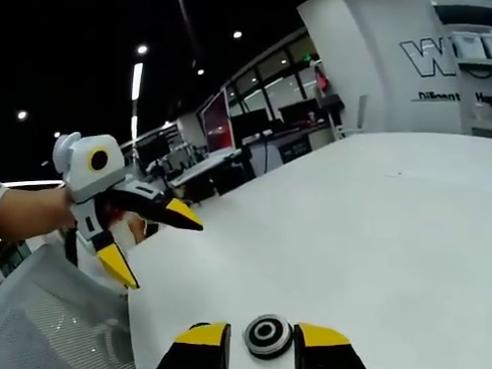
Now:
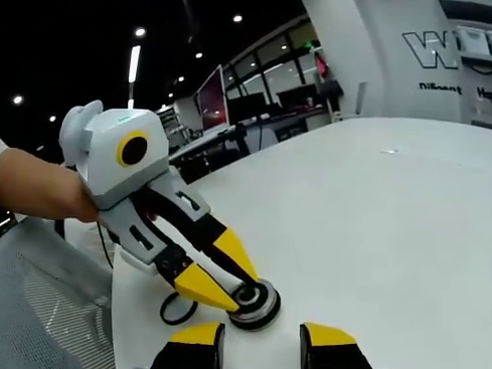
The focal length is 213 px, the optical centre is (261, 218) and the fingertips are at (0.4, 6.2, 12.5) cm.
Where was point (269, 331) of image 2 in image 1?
[283, 361]
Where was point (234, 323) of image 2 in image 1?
[250, 351]
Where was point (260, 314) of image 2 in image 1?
[275, 348]
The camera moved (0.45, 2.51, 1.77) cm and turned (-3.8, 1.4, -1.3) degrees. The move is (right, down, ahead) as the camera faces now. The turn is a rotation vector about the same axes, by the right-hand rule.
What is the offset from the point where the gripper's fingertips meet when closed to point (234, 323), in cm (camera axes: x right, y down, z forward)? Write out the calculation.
Match in image 1: (250, 351)
Lens distortion: too large to triangulate
Depth by eye ≈ 14.9 cm
Right of the camera ≈ -2.0 cm
Down from the camera ≈ 8.0 cm
From the fingertips = (right, down, depth) - fingertips = (-2.0, 8.0, 14.9) - (0.4, 6.2, 12.5) = (-2.4, 1.8, 2.4) cm
If I closed now, would that point be between the fingertips? no
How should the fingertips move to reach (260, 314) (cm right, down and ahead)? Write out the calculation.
Match in image 1: (275, 348)
Lens distortion: too large to triangulate
Depth by eye ≈ 14.1 cm
Right of the camera ≈ -0.1 cm
Down from the camera ≈ 6.8 cm
From the fingertips = (right, down, depth) - fingertips = (-0.1, 6.8, 14.1) - (0.4, 6.2, 12.5) = (-0.5, 0.6, 1.6) cm
If I closed now, would that point be between the fingertips? no
